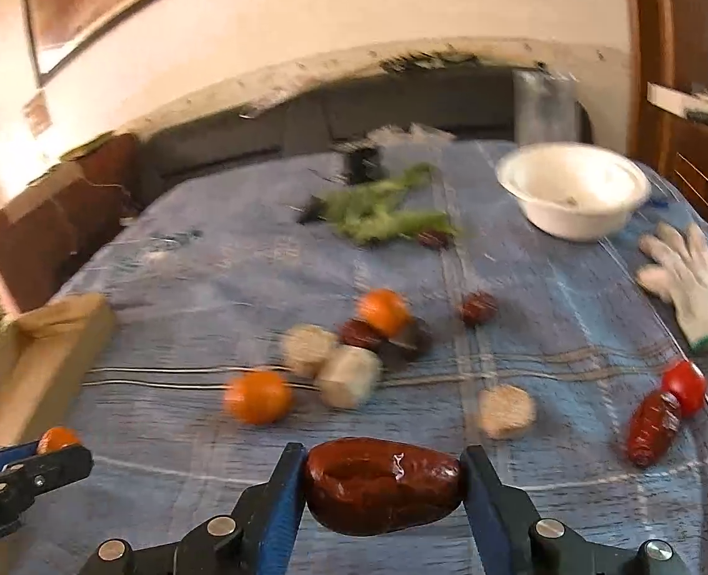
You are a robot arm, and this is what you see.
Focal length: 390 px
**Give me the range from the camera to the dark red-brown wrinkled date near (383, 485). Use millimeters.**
93mm from the camera.

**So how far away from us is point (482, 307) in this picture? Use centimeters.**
24.4cm or so.

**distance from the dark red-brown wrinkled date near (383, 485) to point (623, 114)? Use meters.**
Roughly 1.653m in a straight line.

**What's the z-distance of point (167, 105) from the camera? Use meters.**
Roughly 1.589m.

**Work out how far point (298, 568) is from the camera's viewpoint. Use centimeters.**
Roughly 13.7cm.

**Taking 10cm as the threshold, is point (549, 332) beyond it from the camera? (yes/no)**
Yes

